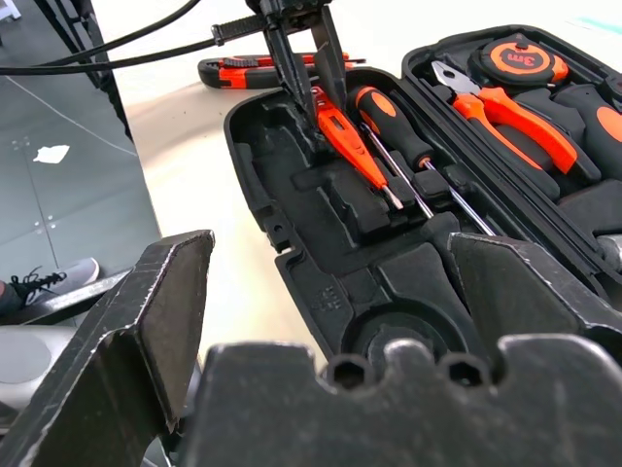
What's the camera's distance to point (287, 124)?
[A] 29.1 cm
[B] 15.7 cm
[A]
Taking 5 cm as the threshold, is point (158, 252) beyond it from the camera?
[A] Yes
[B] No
[A]
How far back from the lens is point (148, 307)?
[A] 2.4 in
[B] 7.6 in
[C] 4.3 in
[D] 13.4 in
[A]
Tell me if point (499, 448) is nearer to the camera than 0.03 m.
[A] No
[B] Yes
[A]
